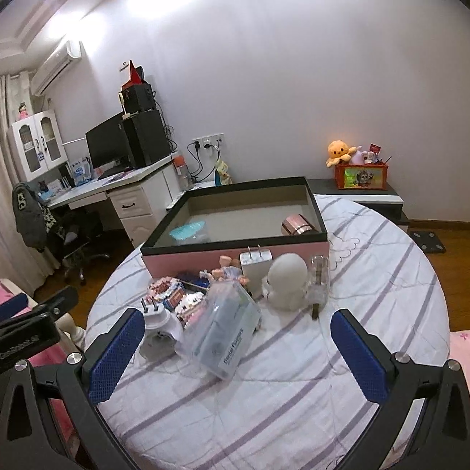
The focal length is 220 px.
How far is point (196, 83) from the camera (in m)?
1.210
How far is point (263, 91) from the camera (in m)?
1.166
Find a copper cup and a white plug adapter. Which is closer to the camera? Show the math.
Copper cup: pixel (296, 224), depth ~ 32.0 cm
White plug adapter: pixel (157, 331), depth ~ 22.1 cm
Depths: 22.1 < 32.0
Answer: white plug adapter
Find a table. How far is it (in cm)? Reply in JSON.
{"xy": [276, 379], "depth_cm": 18.5}
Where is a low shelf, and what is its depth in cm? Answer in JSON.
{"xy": [359, 191], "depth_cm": 115.9}
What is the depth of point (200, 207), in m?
0.525
